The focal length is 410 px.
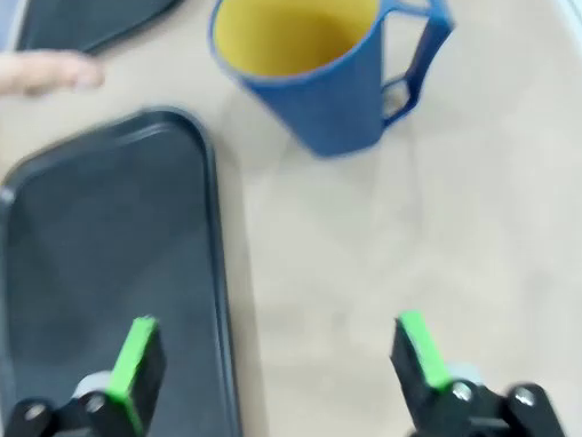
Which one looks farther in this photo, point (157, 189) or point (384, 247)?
point (157, 189)

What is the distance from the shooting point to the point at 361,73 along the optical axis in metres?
0.164

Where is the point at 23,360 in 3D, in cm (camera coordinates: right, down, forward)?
(-24.4, 13.3, 30.9)

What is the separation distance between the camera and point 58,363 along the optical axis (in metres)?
0.296

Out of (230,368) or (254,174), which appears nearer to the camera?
(230,368)

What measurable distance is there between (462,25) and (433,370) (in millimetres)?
247

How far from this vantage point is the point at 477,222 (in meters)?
0.230

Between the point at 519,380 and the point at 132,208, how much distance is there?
0.292 meters

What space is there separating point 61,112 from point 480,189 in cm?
37.3

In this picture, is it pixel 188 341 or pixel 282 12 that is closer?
pixel 282 12

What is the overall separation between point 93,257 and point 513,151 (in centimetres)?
31.5

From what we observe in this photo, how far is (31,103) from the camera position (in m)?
0.377

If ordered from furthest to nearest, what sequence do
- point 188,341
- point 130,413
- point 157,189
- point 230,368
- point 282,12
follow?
point 157,189
point 188,341
point 230,368
point 282,12
point 130,413

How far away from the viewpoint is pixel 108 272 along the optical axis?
29.7 centimetres

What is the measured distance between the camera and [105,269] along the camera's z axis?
0.298 metres

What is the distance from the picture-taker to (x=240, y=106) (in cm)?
29.3

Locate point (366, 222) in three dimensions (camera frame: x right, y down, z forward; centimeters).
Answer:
(4.6, 0.3, 25.1)

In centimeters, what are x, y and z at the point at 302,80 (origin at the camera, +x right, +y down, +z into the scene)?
(0.5, -5.2, 15.0)

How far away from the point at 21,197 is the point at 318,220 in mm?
298

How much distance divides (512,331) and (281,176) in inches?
6.91

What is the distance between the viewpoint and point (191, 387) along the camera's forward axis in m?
0.258

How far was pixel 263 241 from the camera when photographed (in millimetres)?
268

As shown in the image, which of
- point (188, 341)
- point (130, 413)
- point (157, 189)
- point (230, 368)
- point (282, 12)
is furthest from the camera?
point (157, 189)
